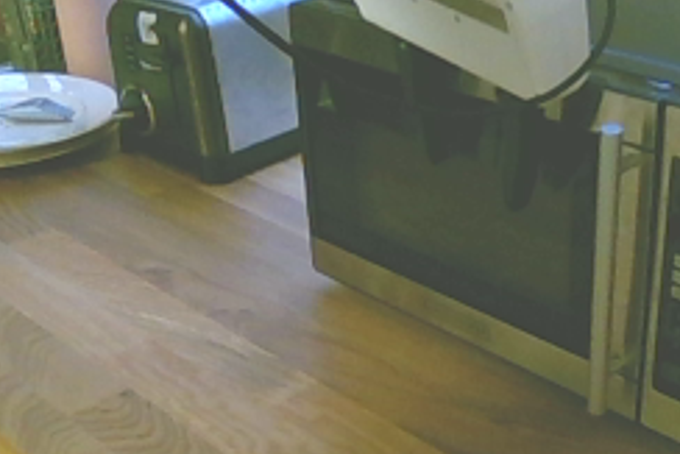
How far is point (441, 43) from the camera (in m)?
0.680
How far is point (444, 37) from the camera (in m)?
0.674
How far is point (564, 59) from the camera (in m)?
0.611
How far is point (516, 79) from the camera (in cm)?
63.1
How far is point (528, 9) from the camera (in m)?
0.587
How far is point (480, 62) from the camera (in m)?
0.654
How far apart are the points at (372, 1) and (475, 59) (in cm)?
11.1
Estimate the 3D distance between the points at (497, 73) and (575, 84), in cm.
5.0
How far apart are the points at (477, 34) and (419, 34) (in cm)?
6.7
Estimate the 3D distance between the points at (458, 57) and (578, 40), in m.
0.091
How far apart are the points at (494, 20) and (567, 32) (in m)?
0.047
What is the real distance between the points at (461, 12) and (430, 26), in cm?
4.0
